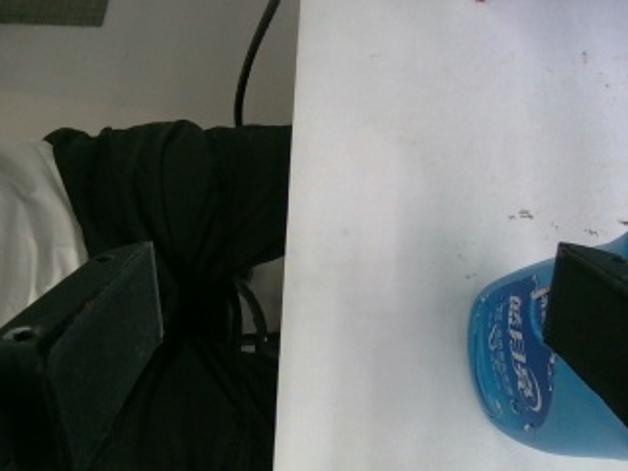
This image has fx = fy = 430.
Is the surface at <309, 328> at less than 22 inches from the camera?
yes

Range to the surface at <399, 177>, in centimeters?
approximately 30.4 centimeters

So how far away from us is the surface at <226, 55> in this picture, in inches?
approximately 44.9 inches

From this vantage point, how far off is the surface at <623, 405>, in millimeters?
approximately 77 millimeters

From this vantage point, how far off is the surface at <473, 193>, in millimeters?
approximately 297 millimeters

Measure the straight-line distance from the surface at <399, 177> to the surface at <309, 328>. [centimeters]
approximately 12.3 centimeters

